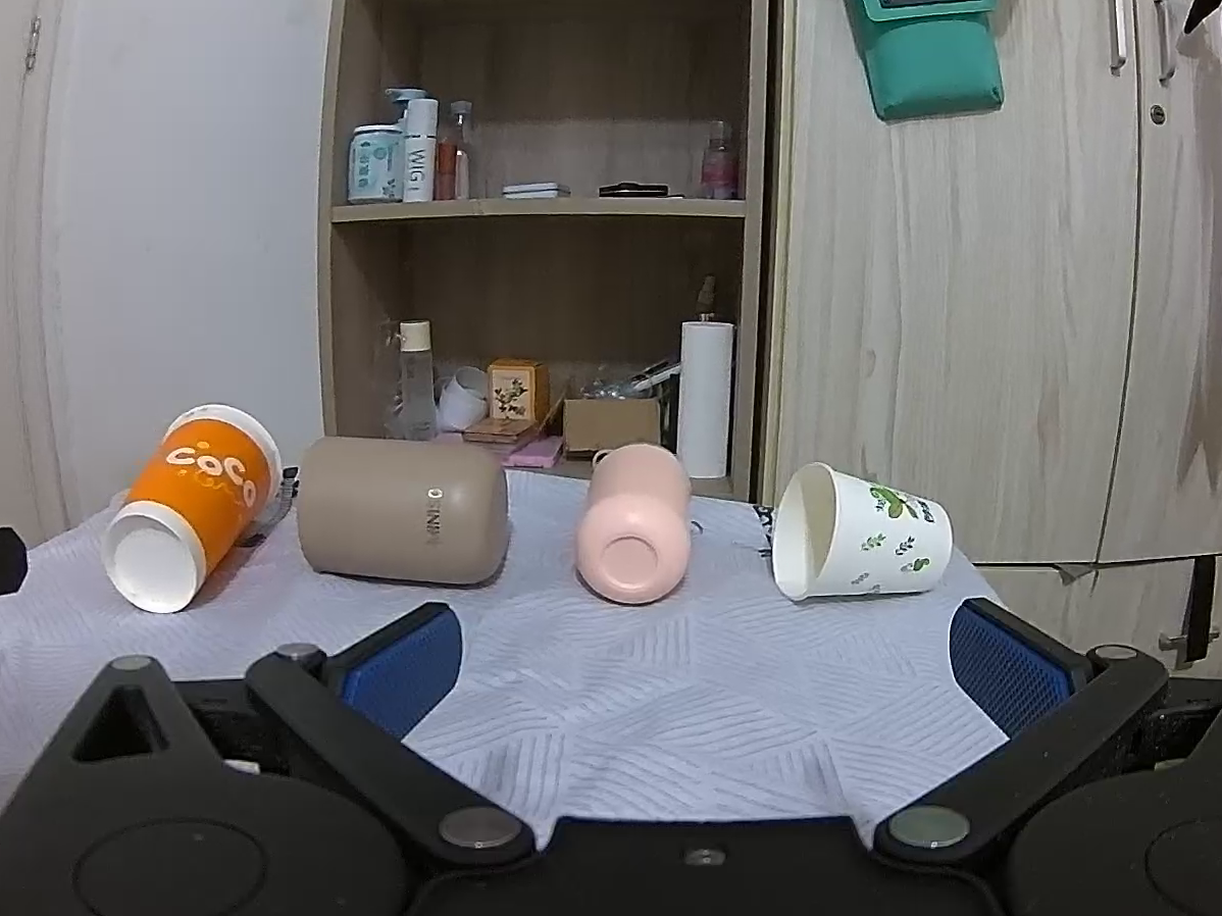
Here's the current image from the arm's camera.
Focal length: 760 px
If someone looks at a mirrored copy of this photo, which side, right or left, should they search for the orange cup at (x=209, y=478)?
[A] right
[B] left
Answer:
A
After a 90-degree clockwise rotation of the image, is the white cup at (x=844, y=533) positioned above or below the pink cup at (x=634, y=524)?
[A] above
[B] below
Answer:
B
